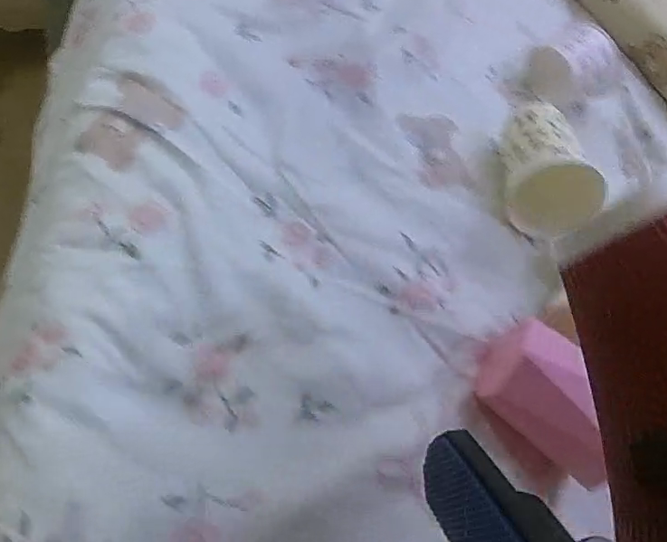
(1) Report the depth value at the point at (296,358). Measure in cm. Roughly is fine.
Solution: ~27 centimetres
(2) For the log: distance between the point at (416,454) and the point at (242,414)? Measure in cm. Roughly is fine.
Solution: ~9 centimetres
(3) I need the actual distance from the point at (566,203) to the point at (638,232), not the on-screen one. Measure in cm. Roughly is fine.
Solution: ~20 centimetres
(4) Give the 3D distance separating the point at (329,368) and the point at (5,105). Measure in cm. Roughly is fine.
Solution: ~80 centimetres
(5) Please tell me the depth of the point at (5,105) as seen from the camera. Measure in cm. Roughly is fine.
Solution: ~78 centimetres
